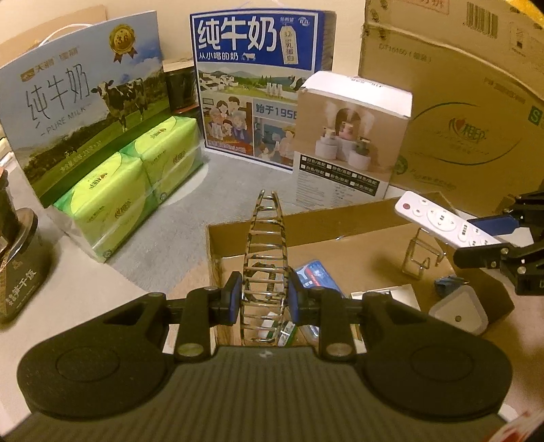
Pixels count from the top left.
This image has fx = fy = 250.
**Question:** How far is the point at (271, 141) from where the picture was taken?
**Answer:** 16.7 in.

**Question:** How far is the point at (396, 19) from where the picture was taken?
**Answer:** 9.5 in.

**Question:** How far is the point at (352, 139) from where the picture was taken?
**Answer:** 10.7 in.

**Question:** How far is the point at (114, 82) from where the picture was taken?
**Answer:** 10.8 in.

**Question:** How far is the point at (236, 194) from where the picture was taken?
**Answer:** 15.8 in.

**Question:** How far is the point at (100, 262) from where the picture was taken?
**Answer:** 11.8 in.

